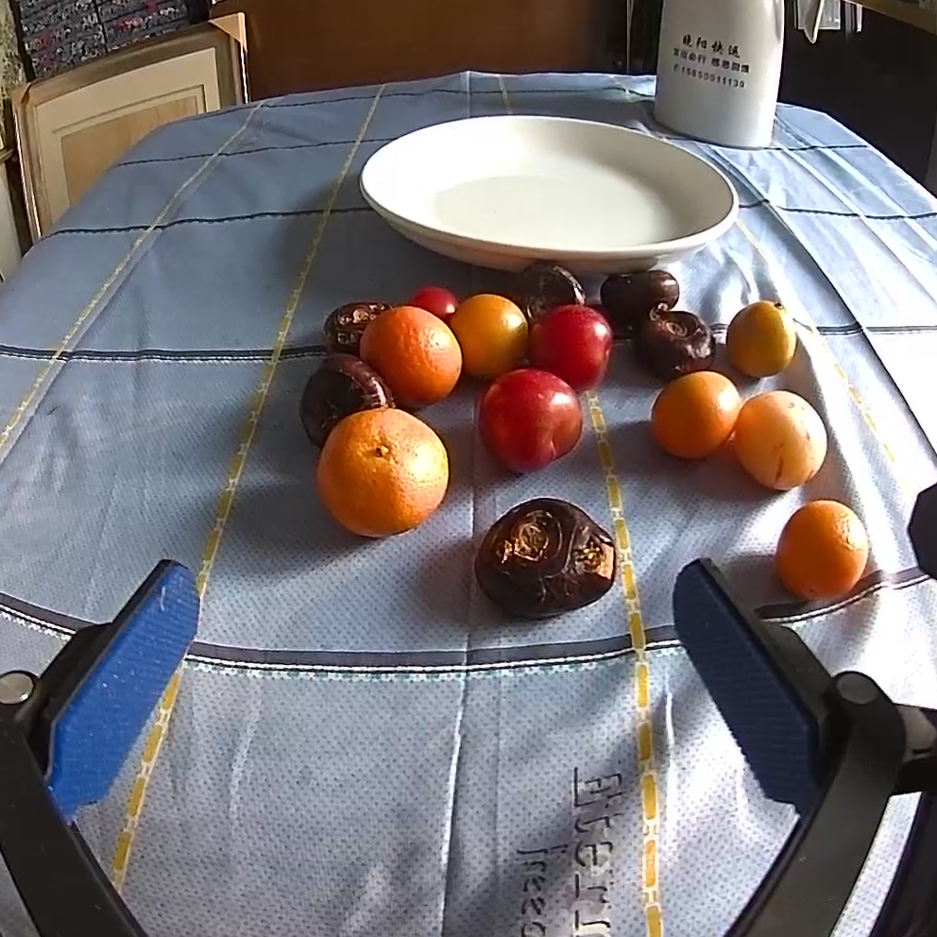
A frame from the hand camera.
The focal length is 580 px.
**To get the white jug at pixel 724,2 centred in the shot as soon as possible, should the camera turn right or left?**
right

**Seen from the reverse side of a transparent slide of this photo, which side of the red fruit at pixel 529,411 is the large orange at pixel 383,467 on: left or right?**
right

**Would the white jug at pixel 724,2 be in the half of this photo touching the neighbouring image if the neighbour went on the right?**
yes

